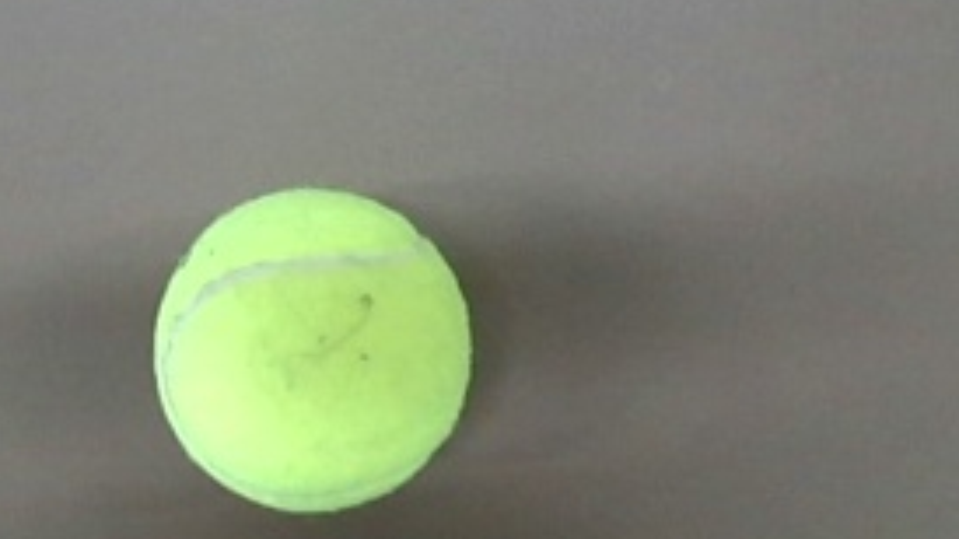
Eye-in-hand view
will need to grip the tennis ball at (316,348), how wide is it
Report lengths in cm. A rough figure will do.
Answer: 6 cm.
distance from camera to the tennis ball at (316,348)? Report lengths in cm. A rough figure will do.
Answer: 25 cm.
